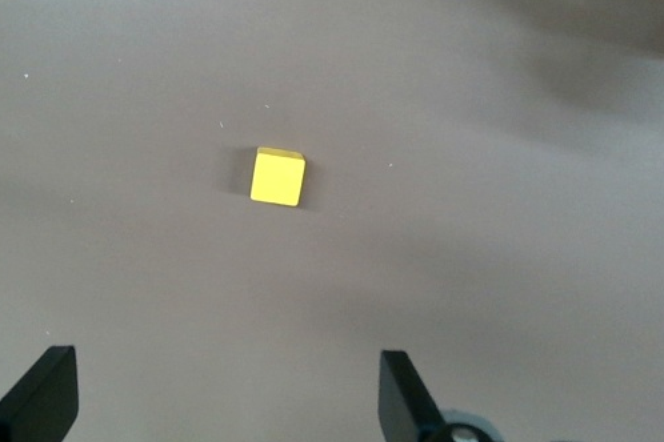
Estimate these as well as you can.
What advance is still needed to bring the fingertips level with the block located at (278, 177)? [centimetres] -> Around 36 centimetres.
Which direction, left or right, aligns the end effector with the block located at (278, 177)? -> Right.
